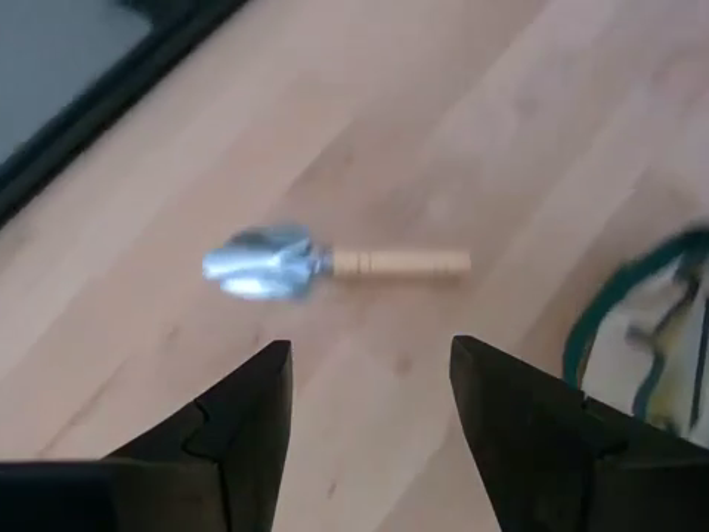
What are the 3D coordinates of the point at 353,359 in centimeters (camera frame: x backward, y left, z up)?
(-30.7, 0.1, -6.0)

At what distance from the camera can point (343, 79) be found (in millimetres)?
339

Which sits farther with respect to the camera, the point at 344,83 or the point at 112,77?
the point at 344,83

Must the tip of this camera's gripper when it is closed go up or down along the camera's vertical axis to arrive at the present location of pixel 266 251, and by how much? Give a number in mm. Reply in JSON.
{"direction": "up", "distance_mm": 29}

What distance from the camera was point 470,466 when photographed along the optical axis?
309 mm

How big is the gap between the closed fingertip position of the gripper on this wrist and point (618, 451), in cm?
5.8

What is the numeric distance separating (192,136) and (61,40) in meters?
0.11

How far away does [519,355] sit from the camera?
0.33 meters

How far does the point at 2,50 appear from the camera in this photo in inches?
11.80

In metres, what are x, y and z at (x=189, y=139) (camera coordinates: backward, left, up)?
(-0.311, 0.109, 0.084)

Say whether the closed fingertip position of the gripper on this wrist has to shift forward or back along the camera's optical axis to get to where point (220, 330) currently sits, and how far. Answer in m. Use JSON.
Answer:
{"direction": "forward", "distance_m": 0.184}

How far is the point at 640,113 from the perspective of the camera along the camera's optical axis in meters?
0.38

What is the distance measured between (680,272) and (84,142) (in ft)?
1.13

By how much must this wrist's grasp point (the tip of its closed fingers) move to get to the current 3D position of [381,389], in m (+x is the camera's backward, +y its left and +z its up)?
(-0.197, -0.014, -0.059)

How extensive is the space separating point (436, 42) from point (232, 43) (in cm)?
14.8

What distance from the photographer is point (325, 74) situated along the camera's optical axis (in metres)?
0.34

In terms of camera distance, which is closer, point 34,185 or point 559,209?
point 34,185

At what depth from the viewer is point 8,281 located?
0.901 feet

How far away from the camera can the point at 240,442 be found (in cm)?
6.4

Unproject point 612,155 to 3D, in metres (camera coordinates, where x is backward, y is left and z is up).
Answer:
(-0.369, -0.192, 0.082)

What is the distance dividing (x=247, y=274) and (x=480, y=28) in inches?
10.00

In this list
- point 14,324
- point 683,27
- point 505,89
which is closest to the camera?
point 14,324

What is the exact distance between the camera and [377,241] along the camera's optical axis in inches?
12.72

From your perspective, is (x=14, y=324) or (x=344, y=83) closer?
(x=14, y=324)

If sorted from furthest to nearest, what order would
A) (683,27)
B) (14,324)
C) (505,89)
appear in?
(683,27)
(505,89)
(14,324)

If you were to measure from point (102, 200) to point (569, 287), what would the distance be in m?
0.32

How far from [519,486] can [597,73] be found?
38.7cm
